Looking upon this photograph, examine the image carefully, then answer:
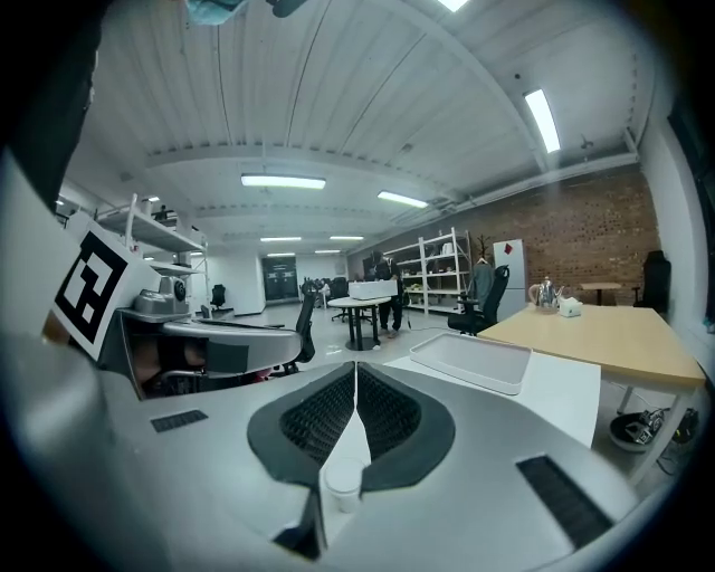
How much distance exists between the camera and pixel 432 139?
1756mm

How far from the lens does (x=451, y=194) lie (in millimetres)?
3177

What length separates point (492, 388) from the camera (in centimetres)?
32.0

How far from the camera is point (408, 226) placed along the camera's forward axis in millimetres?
4939

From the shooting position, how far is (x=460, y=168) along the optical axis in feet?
7.75

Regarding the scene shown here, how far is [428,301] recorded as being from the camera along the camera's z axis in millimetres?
4502

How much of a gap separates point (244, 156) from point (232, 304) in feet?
18.97

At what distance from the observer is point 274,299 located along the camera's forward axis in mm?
6513

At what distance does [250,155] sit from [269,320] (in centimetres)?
451.2

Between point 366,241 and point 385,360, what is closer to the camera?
point 385,360

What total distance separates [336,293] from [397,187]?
9.886 feet

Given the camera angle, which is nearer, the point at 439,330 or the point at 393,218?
the point at 439,330

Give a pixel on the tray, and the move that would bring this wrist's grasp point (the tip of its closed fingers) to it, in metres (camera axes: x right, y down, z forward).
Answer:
(469,359), offset (0.393, 0.218, 0.385)

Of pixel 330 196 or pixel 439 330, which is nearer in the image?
pixel 439 330

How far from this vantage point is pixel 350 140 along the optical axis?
1.80m

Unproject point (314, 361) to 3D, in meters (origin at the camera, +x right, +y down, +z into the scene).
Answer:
(-0.601, 1.111, 2.160)

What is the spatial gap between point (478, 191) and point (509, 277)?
2.18 m

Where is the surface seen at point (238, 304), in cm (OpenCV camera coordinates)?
(-458.1, 90.2, 565.5)

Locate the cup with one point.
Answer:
(342, 483)
